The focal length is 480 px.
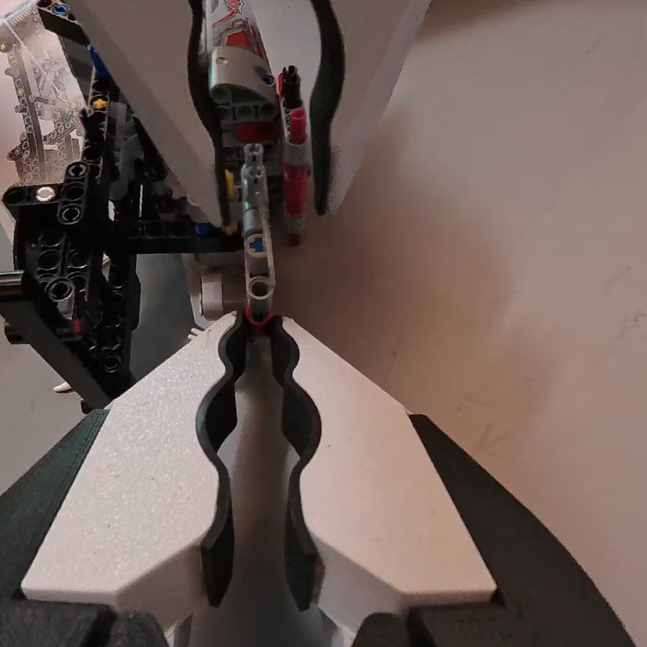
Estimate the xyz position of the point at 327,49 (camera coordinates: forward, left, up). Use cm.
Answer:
(10.5, 0.1, 5.5)

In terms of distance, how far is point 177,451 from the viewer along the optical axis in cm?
8.1

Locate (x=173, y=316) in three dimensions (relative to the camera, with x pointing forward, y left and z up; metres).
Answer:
(0.185, 0.061, 0.002)

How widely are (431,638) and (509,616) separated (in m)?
0.011

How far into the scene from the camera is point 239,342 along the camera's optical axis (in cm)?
12.6

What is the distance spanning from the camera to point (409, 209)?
0.640 feet

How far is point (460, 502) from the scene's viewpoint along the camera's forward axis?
0.255 feet

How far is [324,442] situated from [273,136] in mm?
128

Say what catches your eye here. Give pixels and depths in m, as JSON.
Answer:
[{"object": "bench", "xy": [554, 287], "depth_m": 0.173}, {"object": "thin grey beam", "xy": [254, 237], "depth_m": 0.129}]

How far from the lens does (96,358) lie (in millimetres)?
130

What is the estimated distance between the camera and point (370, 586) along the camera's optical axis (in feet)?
0.209

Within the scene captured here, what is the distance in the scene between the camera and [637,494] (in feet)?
0.461

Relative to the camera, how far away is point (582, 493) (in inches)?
5.59
